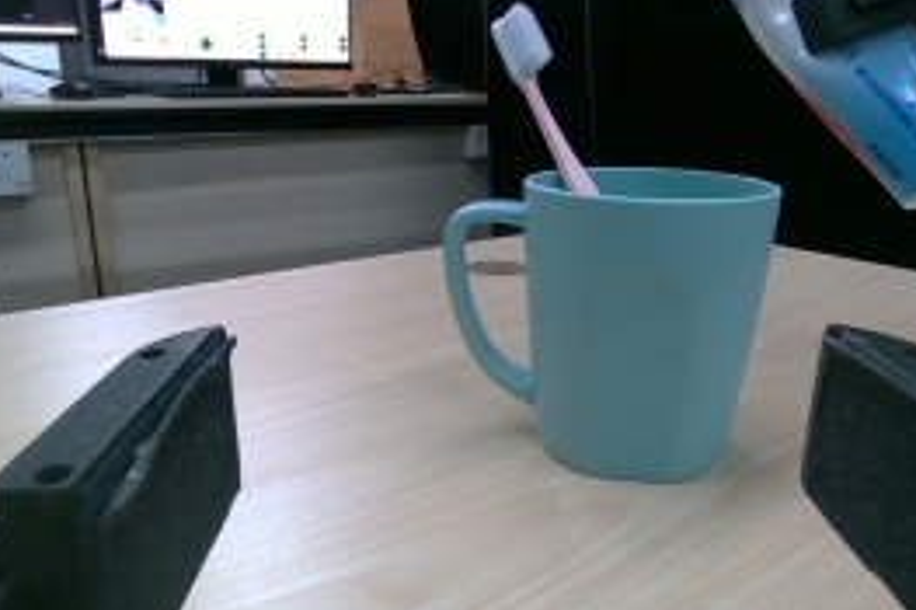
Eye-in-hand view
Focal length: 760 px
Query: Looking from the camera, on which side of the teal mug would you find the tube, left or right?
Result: Right.
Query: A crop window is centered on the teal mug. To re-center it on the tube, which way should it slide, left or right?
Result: Right.
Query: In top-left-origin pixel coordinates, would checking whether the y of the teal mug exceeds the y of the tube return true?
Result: Yes.
